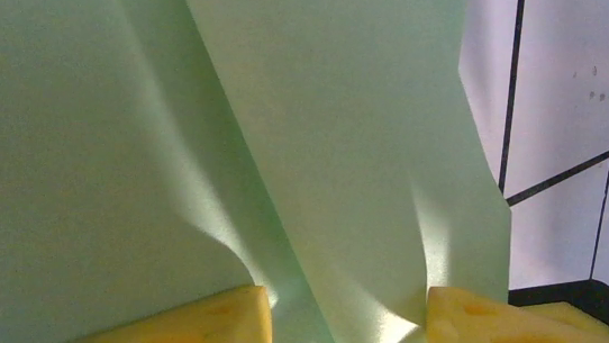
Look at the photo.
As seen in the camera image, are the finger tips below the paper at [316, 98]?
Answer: Yes.
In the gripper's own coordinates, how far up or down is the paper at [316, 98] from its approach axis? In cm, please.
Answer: In the tool frame, the up-or-down offset from the tool line to the paper at [316, 98] is 4.3 centimeters up.
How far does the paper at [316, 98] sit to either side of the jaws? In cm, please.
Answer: The off-center distance of the paper at [316, 98] from the gripper centerline is 0.5 centimeters left.
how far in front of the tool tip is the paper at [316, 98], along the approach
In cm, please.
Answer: The approach depth from the fingertips to the paper at [316, 98] is about 1.1 centimeters.
